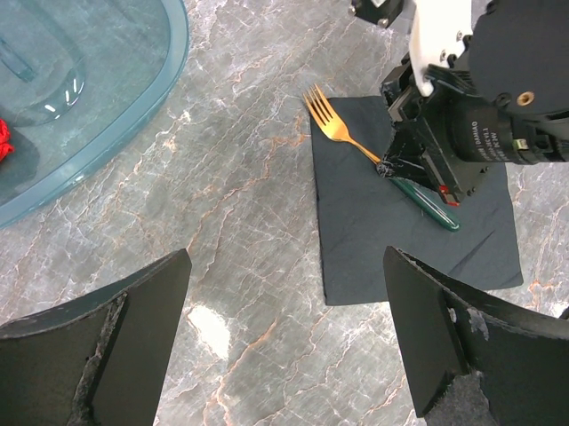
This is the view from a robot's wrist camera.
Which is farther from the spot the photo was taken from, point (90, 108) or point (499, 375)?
Point (90, 108).
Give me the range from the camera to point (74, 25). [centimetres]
Approximately 31.6 centimetres.
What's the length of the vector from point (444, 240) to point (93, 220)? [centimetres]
Approximately 31.9 centimetres.
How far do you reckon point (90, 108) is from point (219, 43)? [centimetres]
Approximately 13.3 centimetres.
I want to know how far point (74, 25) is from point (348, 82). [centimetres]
Approximately 26.1 centimetres.
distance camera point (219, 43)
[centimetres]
Approximately 33.3 centimetres.
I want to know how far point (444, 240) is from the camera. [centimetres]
Approximately 33.3 centimetres.
